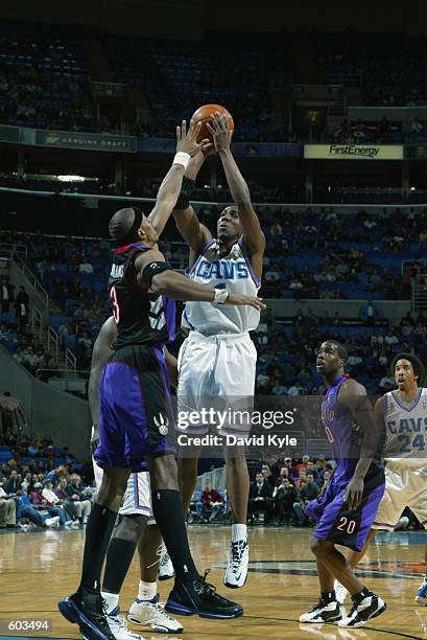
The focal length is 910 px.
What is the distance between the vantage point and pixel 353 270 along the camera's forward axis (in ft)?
99.7

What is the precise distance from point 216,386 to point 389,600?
231cm

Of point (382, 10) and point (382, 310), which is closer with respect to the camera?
point (382, 310)

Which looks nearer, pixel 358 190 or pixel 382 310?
pixel 382 310

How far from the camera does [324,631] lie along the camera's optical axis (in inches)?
220

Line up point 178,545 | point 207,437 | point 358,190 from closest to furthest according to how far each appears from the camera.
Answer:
1. point 178,545
2. point 207,437
3. point 358,190

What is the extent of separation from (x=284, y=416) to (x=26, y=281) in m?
9.84

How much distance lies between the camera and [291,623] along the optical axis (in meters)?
5.77

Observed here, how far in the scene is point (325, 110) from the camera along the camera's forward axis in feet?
117

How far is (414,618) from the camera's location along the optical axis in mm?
5934

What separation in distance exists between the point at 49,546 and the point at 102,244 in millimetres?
18904

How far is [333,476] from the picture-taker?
21.3 ft

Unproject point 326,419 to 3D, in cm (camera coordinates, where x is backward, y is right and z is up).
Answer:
(-648, 80, -71)

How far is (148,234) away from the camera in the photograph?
5.34 metres

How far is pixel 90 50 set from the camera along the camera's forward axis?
35.9 meters

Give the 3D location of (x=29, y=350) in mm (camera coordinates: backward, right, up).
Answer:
(-24438, -4912, -823)

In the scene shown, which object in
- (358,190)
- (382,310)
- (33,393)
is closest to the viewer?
(33,393)

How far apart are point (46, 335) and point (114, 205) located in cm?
730

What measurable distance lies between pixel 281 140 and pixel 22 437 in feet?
54.4

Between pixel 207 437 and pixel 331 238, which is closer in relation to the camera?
pixel 207 437

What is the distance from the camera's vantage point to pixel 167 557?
6320mm

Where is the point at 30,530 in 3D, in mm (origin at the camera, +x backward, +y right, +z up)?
(-16234, -3244, -3736)

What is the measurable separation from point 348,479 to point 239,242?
5.91 feet
